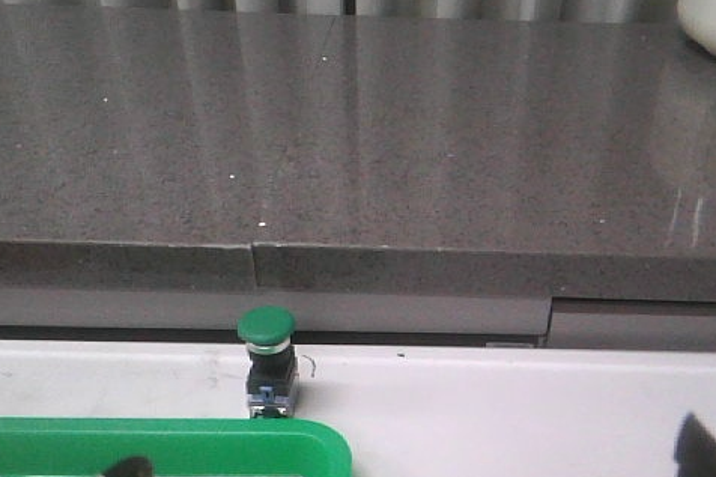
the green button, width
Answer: 1.4 in
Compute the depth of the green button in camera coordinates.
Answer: 19.1 in
